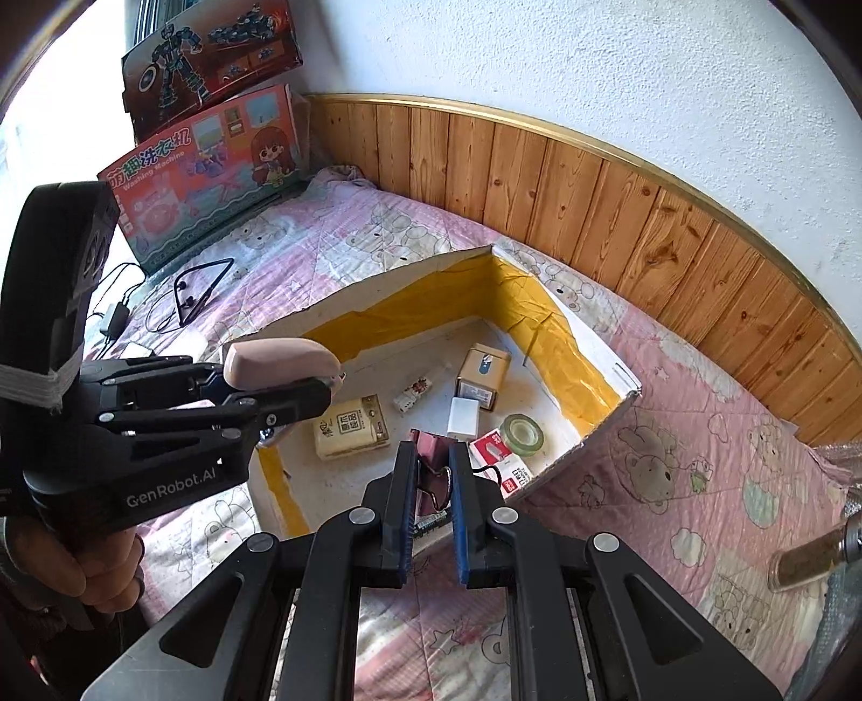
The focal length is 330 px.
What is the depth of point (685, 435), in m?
0.338
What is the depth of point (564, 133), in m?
0.366
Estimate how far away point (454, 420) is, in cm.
32.9
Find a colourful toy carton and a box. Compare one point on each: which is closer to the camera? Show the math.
Colourful toy carton: at (189, 178), depth ~ 49.1 cm
Box: at (483, 371), depth ~ 33.3 cm
Depths: 33.3 < 49.1
Closer to the camera: box
